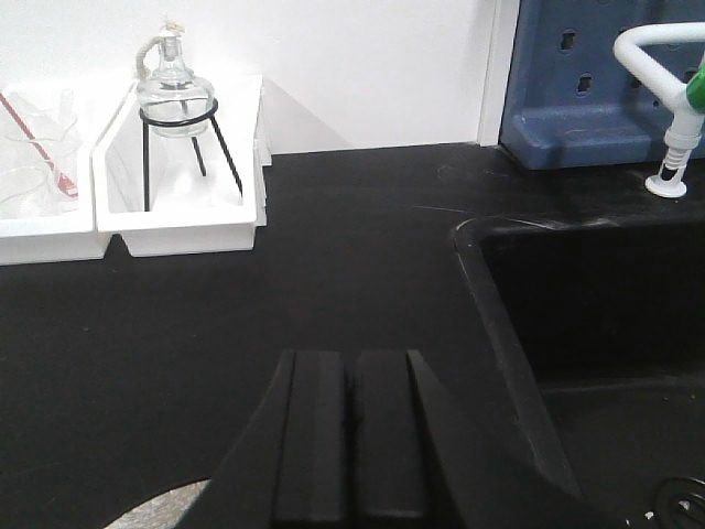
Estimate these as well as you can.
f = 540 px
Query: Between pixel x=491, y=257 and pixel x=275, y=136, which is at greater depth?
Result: Looks like pixel x=275, y=136.
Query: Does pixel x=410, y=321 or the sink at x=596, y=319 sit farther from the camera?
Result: The sink at x=596, y=319 is deeper.
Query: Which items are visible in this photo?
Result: The photo shows white trays, glass beakers, a glass vessel with a wick, a black tripod stand, a black countertop with a sink, a white tap, a blue panel and the dark jaws of a gripper.
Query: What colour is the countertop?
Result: The countertop is black.
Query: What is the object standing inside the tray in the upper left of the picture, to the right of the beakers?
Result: A glass spirit burner on a tripod stand.
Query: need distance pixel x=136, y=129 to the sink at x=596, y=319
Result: Close to 58.9 cm.
